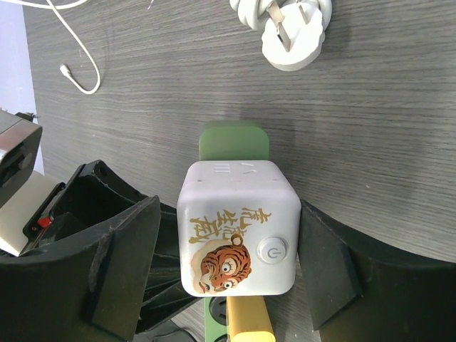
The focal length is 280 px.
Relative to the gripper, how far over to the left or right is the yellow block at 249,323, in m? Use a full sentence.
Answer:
Laterally, the yellow block at 249,323 lies away from the gripper tips by 0.018 m to the right.
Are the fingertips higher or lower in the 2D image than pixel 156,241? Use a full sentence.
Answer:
The fingertips are higher in the 2D image.
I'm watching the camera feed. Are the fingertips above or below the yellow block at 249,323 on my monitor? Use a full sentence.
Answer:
The fingertips appear above the yellow block at 249,323 in the image.
